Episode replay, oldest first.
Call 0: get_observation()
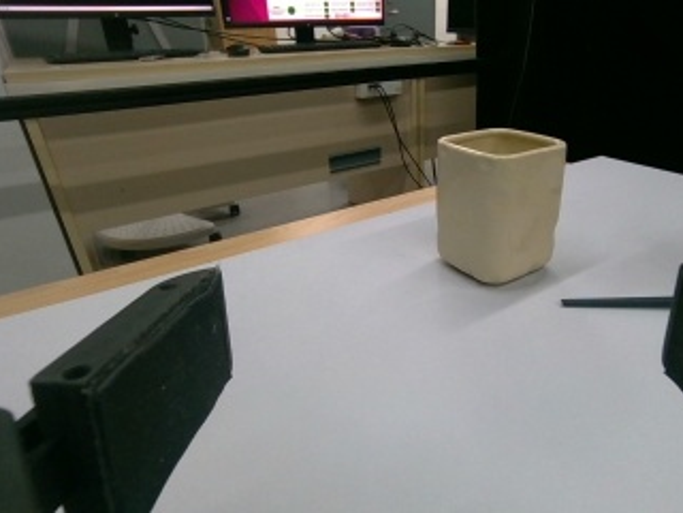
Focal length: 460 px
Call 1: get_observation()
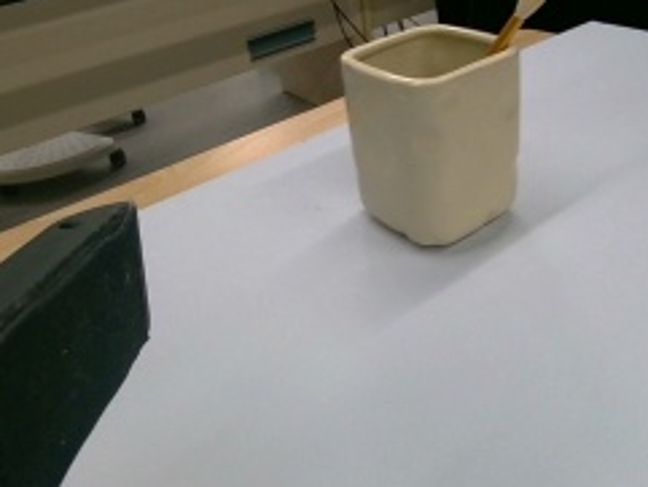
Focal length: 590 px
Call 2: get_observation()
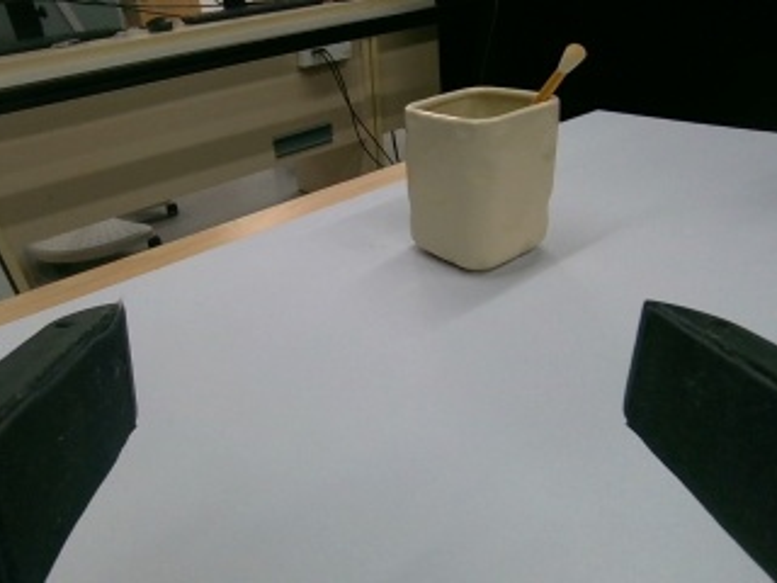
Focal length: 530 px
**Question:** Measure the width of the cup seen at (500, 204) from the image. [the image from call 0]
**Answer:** 9.8 cm.

